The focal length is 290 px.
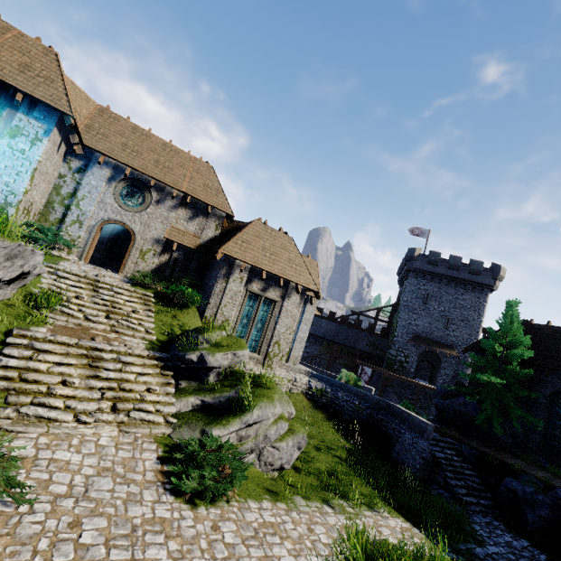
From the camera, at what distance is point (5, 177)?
1200cm

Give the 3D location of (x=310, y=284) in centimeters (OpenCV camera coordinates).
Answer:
(195, 24, 1882)

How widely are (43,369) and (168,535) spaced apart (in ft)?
18.5

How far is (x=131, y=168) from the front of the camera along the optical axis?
53.5ft

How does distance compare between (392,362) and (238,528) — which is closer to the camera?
(238,528)

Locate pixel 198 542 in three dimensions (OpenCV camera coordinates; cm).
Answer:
(-166, 529, 584)

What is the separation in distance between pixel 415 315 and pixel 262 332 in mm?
28372

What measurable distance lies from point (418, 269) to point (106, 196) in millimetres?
36973

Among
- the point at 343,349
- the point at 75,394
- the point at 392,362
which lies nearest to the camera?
the point at 75,394

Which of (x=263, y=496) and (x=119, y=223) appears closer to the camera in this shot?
(x=263, y=496)

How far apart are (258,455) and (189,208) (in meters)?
14.4

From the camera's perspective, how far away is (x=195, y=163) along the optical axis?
19527 millimetres

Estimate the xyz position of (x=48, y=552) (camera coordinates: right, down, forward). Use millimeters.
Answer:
(-3637, 4263, 4543)

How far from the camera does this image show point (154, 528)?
5.74m

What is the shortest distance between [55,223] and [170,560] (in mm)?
16131

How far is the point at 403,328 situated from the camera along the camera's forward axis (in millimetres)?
38687

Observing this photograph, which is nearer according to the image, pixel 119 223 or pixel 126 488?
pixel 126 488

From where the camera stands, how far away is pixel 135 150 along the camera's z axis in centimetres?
1703

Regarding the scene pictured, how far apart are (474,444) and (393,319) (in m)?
28.3

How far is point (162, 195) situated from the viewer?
1747cm

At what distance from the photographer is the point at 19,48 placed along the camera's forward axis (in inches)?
502

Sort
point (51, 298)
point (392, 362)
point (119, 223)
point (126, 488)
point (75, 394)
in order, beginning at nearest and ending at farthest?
point (126, 488), point (75, 394), point (51, 298), point (119, 223), point (392, 362)

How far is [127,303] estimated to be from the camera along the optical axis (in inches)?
510
